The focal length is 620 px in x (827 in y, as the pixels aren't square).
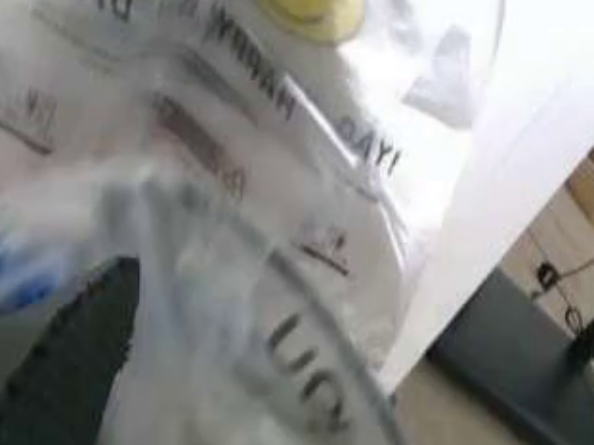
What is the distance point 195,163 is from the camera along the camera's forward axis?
0.468 metres

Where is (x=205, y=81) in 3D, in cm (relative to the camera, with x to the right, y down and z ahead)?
(-6.3, -7.4, 44.8)

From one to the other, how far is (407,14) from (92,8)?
19.9 centimetres

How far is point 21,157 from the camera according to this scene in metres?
0.356

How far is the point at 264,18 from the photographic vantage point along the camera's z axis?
42.5 cm

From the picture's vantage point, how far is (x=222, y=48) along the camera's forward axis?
17.25 inches

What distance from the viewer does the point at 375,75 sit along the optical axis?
424 mm

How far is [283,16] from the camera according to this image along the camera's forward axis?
16.63 inches

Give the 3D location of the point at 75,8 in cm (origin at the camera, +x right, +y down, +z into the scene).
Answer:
(-11.5, -8.3, 33.6)

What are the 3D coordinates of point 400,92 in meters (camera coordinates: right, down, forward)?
(0.073, -0.066, 0.429)

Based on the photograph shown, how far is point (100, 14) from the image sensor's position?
339 millimetres

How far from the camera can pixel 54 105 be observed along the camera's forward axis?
0.350 meters

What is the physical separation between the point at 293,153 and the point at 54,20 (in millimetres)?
171

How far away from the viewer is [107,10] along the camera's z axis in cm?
34.0
